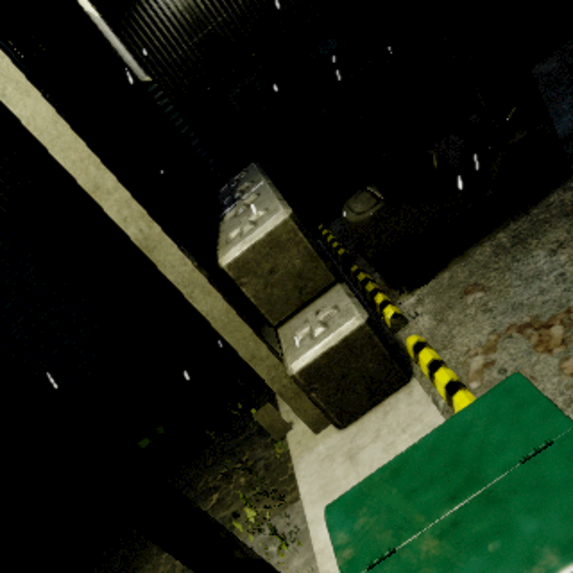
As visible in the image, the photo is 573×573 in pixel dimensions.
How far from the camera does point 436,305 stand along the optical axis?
6.59m

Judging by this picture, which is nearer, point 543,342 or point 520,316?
point 543,342

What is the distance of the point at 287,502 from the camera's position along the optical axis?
6.29 metres

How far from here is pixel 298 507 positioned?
6064 mm

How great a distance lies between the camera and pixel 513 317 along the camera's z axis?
5.46m

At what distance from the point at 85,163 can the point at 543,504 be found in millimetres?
4387

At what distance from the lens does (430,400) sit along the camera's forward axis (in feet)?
17.8

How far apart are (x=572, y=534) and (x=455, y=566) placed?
0.51m

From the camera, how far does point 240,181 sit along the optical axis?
921 centimetres

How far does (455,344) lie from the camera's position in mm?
5722

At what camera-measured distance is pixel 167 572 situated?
6.75 metres

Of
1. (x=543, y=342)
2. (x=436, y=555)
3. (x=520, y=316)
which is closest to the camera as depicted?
(x=436, y=555)

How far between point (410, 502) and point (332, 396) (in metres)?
3.07

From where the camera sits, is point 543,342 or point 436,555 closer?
point 436,555

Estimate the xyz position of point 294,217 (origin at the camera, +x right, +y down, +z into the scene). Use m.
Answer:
(0.12, -0.66, 6.26)

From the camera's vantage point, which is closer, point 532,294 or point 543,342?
point 543,342

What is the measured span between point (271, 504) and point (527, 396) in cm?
444

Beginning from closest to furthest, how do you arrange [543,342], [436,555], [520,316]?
[436,555]
[543,342]
[520,316]

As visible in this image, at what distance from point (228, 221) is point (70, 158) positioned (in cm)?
262

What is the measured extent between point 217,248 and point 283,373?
1702mm

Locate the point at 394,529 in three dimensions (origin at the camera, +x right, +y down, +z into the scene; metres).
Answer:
(0.53, 1.20, 2.63)

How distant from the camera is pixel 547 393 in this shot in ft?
14.3

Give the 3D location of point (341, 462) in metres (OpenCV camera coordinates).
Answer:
(0.55, 1.78, 5.53)
